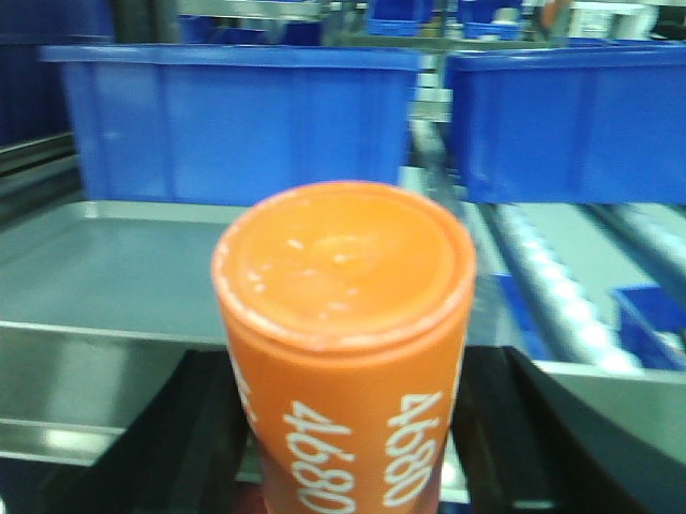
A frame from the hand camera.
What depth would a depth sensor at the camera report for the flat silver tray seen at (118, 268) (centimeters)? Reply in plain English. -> From the lens, the flat silver tray seen at (118, 268) is about 42.1 cm away.
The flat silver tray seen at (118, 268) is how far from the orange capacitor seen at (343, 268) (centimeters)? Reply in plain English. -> The direct distance between the orange capacitor seen at (343, 268) and the flat silver tray seen at (118, 268) works out to 37.8 cm.
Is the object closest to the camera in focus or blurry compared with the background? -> It is in sharper focus than the background, which is blurry.
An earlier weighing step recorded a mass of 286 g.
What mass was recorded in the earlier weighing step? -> The recorded mass was 286 g.
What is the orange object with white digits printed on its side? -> It looks like a cylindrical battery cell in an orange wrapper.
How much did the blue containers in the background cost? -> I can't tell their cost from the photo.
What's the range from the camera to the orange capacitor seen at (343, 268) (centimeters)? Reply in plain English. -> The orange capacitor seen at (343, 268) has a depth from the camera of 8.7 cm.
